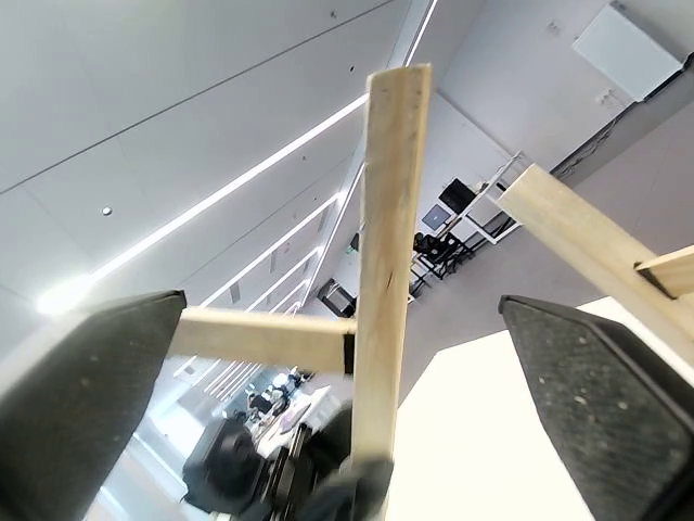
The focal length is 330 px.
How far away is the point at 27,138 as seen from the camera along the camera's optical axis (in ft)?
5.17

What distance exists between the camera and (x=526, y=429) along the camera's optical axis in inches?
15.83

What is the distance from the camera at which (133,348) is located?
0.07 meters

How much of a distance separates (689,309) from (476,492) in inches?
11.78

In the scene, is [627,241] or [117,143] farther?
[117,143]

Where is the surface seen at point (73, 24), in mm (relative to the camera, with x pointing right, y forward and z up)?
(-1188, 1401, 1113)

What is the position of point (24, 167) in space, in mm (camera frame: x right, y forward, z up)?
(-1640, 1660, 570)

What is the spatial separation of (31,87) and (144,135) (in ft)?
2.03

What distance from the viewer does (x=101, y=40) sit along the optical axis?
152.8 cm

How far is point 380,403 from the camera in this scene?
0.14 m

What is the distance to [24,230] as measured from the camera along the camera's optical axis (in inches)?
74.67

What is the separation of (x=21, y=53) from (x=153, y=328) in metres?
2.05

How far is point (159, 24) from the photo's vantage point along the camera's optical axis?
1673 mm

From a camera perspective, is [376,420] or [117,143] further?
[117,143]

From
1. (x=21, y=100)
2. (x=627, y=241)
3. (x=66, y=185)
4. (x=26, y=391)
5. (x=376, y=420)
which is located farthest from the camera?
(x=66, y=185)

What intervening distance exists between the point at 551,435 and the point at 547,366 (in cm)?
1.5

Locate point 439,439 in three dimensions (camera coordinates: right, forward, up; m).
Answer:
(0.157, 0.547, -0.265)

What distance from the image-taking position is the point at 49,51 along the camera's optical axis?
1.40m

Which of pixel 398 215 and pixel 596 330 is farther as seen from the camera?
pixel 398 215

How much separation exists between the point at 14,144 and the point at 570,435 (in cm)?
231.1

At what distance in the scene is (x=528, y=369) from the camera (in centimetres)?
8.0

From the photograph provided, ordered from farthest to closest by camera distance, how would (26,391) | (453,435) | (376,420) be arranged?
(453,435) → (376,420) → (26,391)

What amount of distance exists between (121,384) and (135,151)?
2.51 meters
